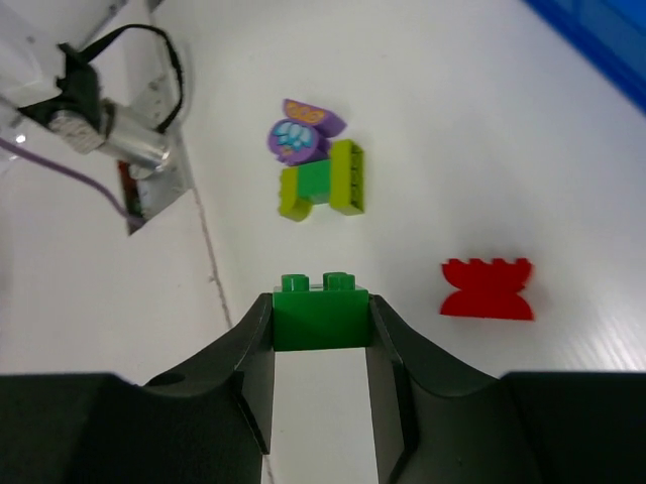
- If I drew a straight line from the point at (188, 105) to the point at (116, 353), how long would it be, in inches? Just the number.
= 14
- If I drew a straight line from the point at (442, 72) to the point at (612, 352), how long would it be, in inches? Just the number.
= 10
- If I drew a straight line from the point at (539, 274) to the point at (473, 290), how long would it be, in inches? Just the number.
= 2
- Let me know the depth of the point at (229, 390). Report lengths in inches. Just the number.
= 3
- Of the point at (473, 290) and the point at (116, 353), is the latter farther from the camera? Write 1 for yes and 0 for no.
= 1
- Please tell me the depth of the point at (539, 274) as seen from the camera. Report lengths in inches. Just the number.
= 11
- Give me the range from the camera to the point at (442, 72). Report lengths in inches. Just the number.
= 14
